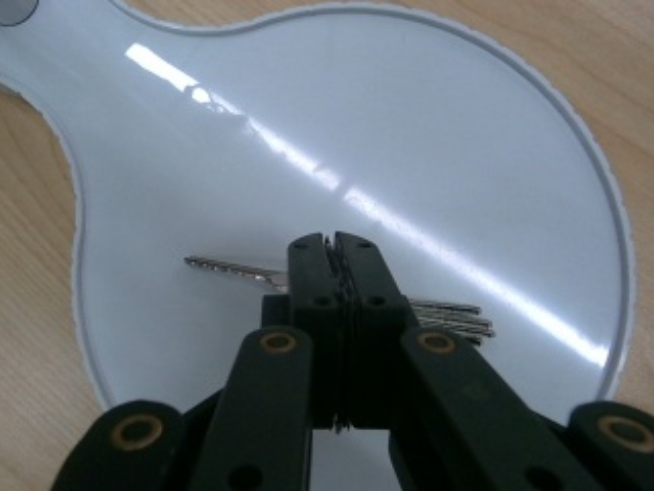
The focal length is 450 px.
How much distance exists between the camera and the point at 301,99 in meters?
0.143

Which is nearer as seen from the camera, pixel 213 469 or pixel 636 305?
pixel 213 469

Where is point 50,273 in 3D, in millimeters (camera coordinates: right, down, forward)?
(-98, 10, 149)

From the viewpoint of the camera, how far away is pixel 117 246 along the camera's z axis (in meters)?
0.138

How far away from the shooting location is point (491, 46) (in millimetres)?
138

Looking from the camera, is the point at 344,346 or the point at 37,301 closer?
the point at 344,346

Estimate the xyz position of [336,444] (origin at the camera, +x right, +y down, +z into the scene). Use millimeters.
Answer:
(3, 61, 136)

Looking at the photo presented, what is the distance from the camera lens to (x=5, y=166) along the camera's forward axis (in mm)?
151

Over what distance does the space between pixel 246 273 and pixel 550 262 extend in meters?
0.093

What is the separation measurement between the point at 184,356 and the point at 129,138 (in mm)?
73

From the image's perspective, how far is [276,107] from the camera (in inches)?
5.61

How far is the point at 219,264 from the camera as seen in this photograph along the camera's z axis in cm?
13.9

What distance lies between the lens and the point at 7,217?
150mm

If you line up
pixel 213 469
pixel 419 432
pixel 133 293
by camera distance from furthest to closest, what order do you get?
pixel 133 293 > pixel 419 432 > pixel 213 469

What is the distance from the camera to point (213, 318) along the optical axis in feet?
0.454

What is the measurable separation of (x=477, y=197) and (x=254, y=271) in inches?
2.86

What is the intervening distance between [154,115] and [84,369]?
0.090 m

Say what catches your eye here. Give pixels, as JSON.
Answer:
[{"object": "post", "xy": [3, 7]}]
